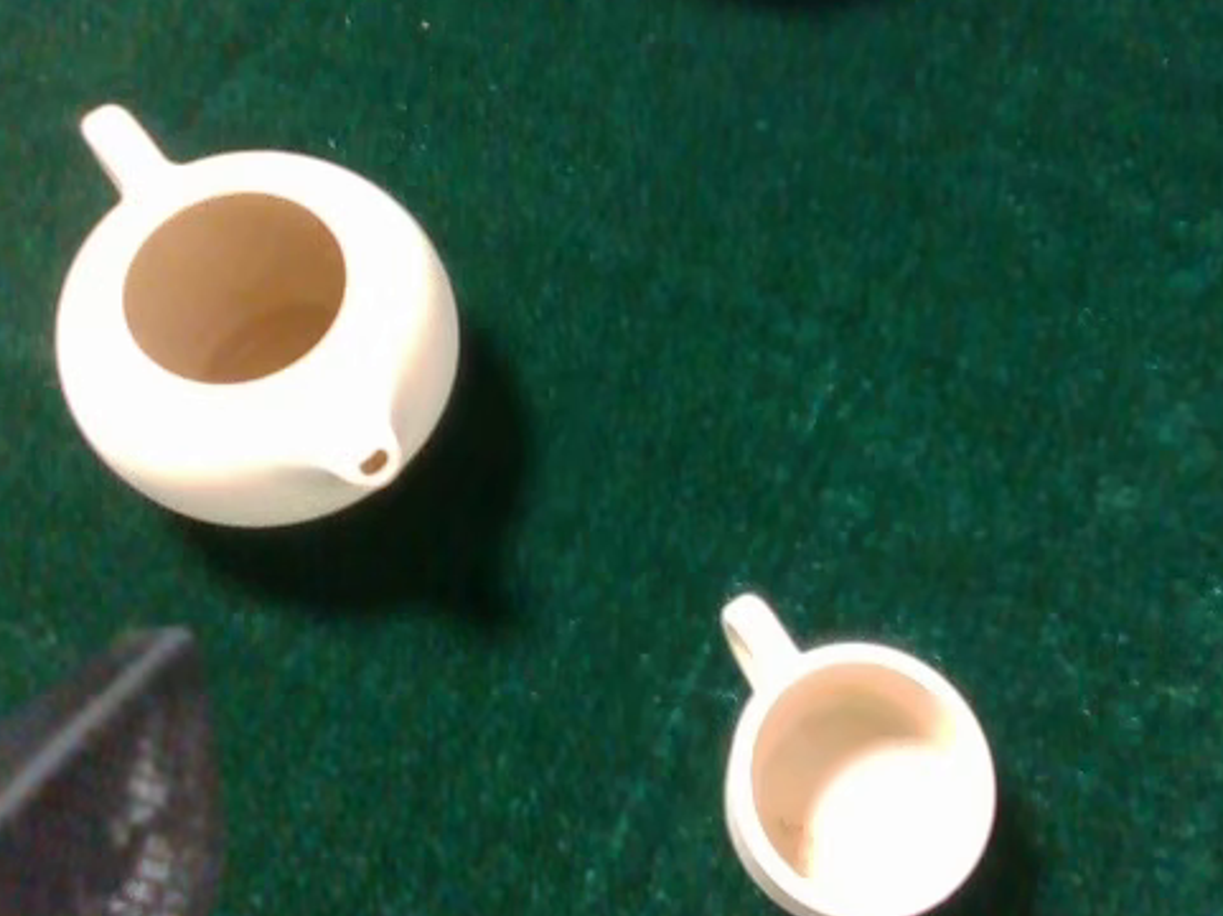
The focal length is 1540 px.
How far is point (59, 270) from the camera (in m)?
0.407
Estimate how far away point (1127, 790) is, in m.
0.367
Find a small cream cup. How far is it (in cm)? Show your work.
Pixel: (860, 790)
Opposite edges: (727, 763), (992, 759)
Size in pixels = √((992 − 727)² + (763 − 759)²) = 265 px
Real size ≈ 5.6 cm
Depth = focal length × real size ÷ size in pixels = 1540 × 5.6 ÷ 265 = 32.5 cm
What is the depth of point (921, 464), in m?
0.398
